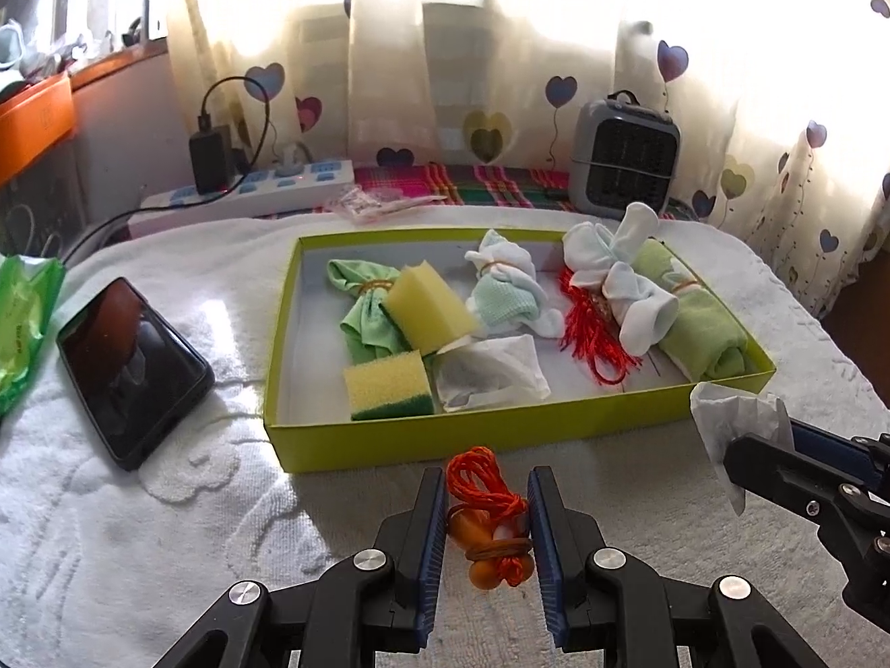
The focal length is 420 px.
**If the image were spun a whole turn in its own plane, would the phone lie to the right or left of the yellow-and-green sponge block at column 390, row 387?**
Left

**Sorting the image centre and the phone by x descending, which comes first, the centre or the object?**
The centre

